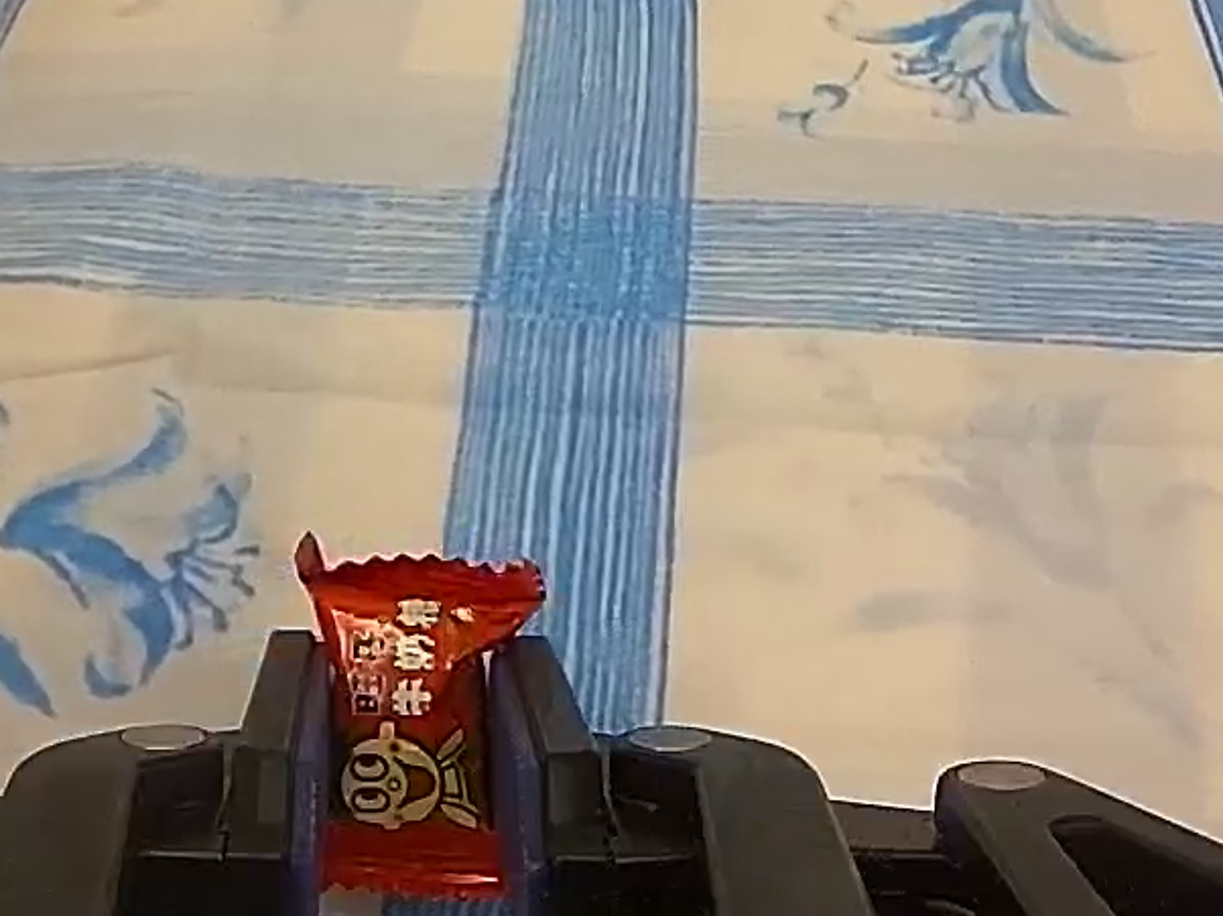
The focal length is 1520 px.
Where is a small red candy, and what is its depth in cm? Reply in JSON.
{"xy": [413, 713], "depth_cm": 13.5}
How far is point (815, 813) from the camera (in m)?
0.086
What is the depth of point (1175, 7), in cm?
23.5
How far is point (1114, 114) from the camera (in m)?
0.222
